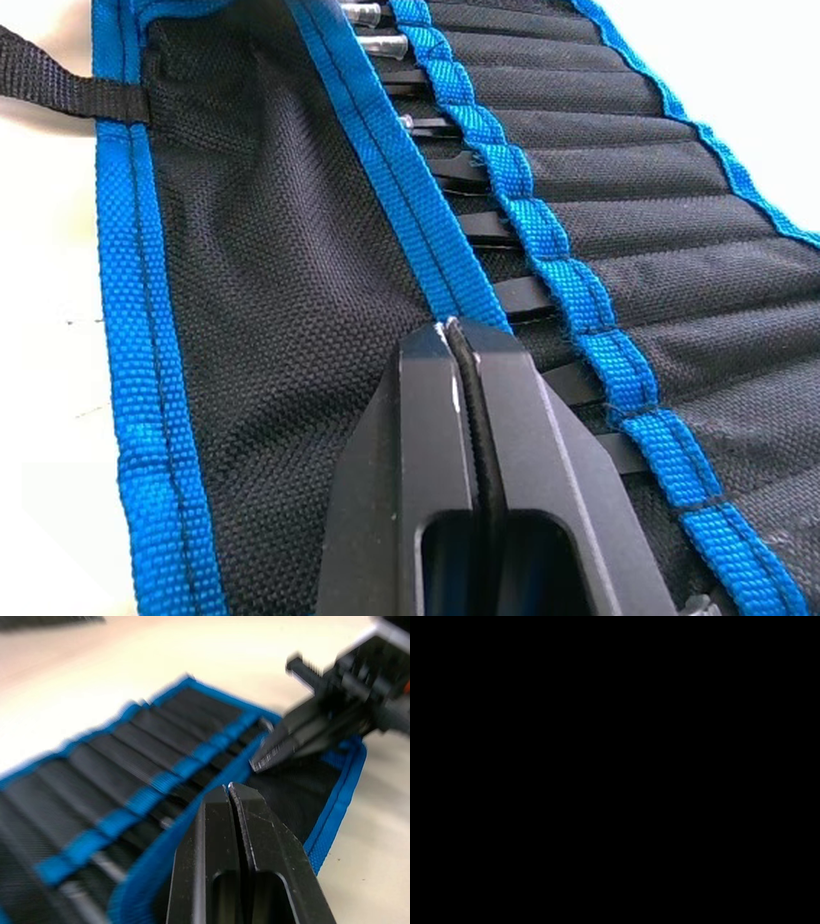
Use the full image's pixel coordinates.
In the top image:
A straight line from the roll at 293,286 to the point at 562,30 would be 0.161 metres long.
The estimated distance from the point at 467,4 to the point at 239,350 is 0.155 metres.
The distance of the point at 453,457 from the point at 731,500 is about 0.063 metres.
